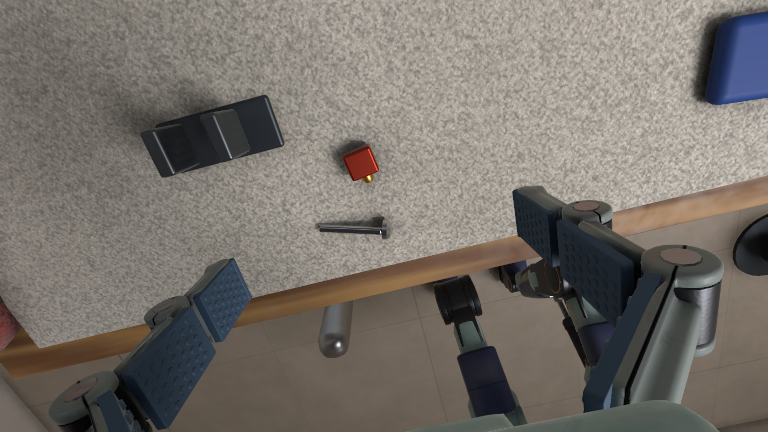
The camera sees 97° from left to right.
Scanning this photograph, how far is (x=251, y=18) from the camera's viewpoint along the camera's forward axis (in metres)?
0.310

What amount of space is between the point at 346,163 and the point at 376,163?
30mm

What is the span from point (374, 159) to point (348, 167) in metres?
0.027

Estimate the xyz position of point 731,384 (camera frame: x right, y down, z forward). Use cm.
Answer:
(154.0, 74.7, 151.4)

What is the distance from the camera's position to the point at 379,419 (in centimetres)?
152.8

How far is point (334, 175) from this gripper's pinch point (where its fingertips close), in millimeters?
208

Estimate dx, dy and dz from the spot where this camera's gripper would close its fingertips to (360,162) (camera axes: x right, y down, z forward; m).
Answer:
(-0.019, -0.068, 0.168)

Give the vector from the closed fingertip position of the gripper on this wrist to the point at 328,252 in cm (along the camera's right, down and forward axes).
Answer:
(-6.0, 2.7, 22.6)

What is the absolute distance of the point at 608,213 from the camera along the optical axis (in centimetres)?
11.8

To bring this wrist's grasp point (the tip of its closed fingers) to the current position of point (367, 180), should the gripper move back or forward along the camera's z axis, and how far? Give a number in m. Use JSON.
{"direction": "forward", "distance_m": 0.180}

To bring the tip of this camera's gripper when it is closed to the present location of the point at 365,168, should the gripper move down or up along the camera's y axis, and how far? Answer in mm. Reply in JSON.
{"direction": "up", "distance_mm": 62}

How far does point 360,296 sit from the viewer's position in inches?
16.81

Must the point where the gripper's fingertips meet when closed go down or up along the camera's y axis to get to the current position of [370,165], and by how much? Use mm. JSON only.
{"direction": "up", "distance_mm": 65}

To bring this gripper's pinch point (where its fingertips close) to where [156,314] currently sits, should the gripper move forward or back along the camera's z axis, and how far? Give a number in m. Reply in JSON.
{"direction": "back", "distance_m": 0.039}

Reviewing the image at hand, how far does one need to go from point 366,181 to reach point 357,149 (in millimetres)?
34

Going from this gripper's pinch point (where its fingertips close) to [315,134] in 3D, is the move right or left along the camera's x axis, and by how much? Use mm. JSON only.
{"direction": "left", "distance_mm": 66}

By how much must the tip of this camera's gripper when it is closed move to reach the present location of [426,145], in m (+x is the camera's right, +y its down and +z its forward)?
(0.048, -0.088, 0.186)

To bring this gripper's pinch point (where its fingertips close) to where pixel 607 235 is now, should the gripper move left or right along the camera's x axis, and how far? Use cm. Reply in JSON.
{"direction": "right", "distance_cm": 7.4}

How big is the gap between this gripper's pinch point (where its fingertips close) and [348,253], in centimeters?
23.2

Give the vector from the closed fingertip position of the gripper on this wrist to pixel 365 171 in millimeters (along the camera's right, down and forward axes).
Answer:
(-14, -59, 171)
